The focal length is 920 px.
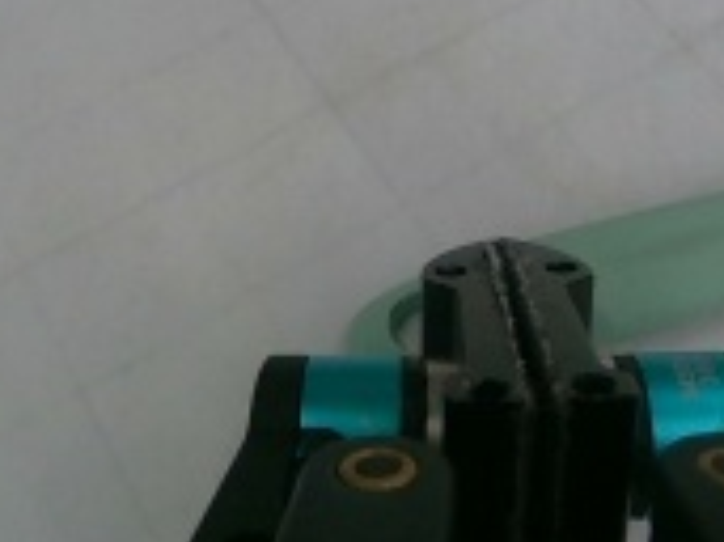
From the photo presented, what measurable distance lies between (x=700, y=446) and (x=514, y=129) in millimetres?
68

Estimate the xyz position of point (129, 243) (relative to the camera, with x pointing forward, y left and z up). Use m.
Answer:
(0.126, 0.031, 0.004)

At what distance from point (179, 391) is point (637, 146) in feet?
0.226

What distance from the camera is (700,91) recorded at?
12.8cm

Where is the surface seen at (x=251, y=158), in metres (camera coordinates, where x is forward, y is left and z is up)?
(0.130, 0.015, 0.016)

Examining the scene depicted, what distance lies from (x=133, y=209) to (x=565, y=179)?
59mm

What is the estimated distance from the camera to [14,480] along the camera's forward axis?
11.3 cm

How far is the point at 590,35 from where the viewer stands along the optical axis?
13.4 cm

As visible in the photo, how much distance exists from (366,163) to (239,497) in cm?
6.5

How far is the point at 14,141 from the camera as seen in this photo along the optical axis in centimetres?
13.5

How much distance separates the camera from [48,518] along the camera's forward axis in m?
0.110

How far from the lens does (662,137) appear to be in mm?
125

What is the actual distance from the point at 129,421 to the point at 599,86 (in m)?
0.078

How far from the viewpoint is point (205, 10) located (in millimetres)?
143

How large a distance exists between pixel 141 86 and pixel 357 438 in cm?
8.4

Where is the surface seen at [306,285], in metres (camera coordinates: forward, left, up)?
(0.120, 0.007, -0.002)

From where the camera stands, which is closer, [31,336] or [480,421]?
[480,421]

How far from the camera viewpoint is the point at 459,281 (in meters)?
0.089

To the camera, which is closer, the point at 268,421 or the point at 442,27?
the point at 268,421

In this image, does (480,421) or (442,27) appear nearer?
(480,421)

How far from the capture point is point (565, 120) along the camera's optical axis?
128mm
